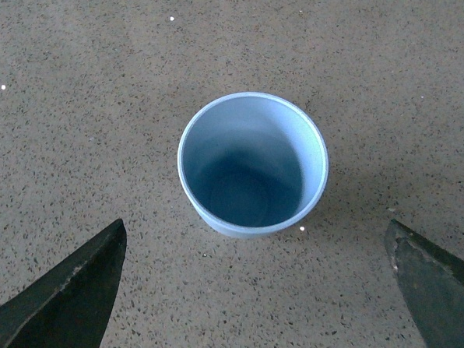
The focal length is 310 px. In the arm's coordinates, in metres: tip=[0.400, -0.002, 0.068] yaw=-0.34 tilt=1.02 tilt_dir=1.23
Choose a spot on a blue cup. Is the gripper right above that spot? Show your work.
Blue cup: at (252, 153)
Spot straight below the gripper: (230, 290)
Gap right in the picture: about 0.014 m
Gap up in the picture: about 0.090 m
Picture right, in the arm's axes = (cos(yaw), sin(yaw)) = (cos(-0.34), sin(-0.34)) = (0.943, -0.333)
Picture up, in the arm's axes = (-sin(yaw), cos(yaw)) = (0.333, 0.943)
Move = gap right * picture right + gap up * picture up = 0.014 * (0.943, -0.333) + 0.090 * (0.333, 0.943) = (0.043, 0.080) m
Target = tip + move = (0.400, -0.002) + (0.043, 0.080) = (0.443, 0.078) m
Distance to move = sqrt(0.043^2 + 0.080^2) = 0.091 m
Lined up (within 0.02 m)? 0.091 >= 0.02, so no
